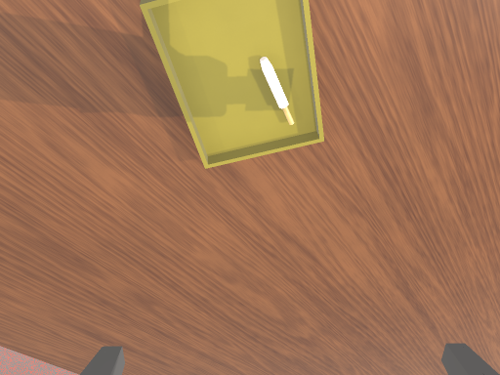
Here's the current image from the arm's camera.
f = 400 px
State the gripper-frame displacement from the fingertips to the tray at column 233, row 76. left by 1.5 centimeters, up by 2.8 centimeters, forward by 21.2 centimeters
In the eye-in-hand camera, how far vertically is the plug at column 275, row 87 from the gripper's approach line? up by 2.1 centimeters
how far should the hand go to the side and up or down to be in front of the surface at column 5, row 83 left by 16.6 centimeters, up by 2.5 centimeters
